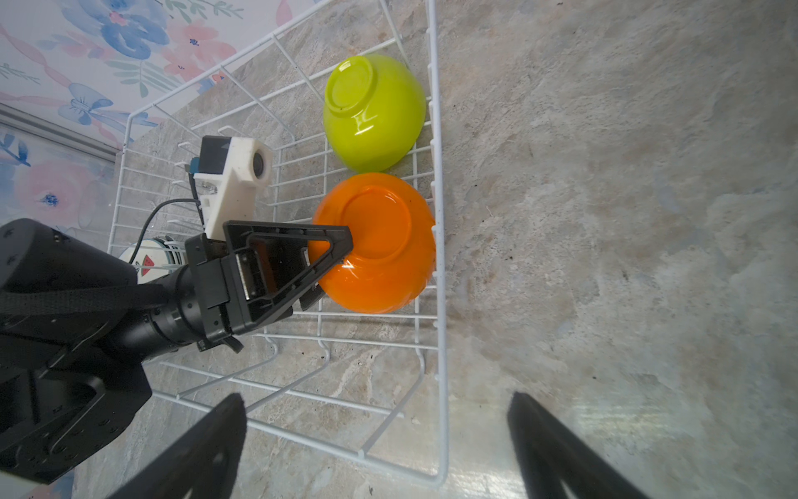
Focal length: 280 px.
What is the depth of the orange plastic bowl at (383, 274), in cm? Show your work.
Physical span ≈ 9.8 cm
Edges: (368, 173), (383, 312)
Span in the image = √((383 - 368)² + (312 - 173)²) = 140 px
Depth = focal length · physical span / span in the image = 280 · 9.8 / 140 = 19.6 cm
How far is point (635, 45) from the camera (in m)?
0.228
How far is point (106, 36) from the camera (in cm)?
45.4
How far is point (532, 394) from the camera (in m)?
0.224
